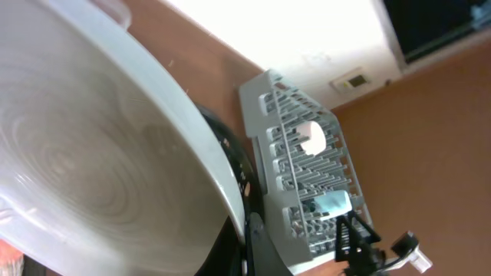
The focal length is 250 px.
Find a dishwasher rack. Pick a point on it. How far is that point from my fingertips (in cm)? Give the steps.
Where the fingertips would meet: at (243, 226), depth ≈ 9.5 cm
Dishwasher rack: at (268, 90), depth ≈ 63.5 cm
Ahead = object depth − fingertip depth = 63.5 − 9.5 = 54.0 cm
Right of the fingertips ≈ 5.9 cm
Down from the fingertips ≈ -15.5 cm
Straight-line distance = √(ahead² + right² + down²) = √(54.0² + 5.9² + (-15.5)²) = 56.5 cm
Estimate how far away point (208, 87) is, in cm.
59.3
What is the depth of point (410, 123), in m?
0.95
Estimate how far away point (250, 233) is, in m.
0.07
